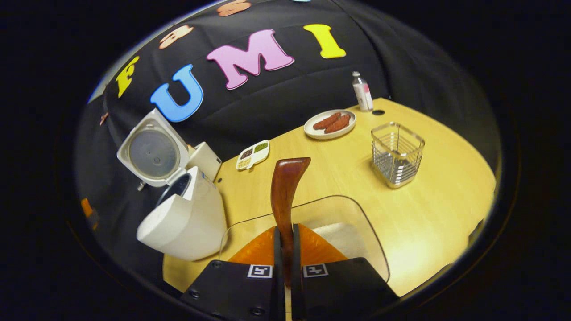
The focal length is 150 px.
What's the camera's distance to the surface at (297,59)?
0.514 m
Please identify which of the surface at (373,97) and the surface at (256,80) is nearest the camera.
the surface at (256,80)
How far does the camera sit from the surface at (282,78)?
0.575 m
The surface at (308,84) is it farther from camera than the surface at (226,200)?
yep
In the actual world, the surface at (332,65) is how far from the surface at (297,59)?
0.188 m
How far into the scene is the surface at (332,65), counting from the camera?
0.542 m
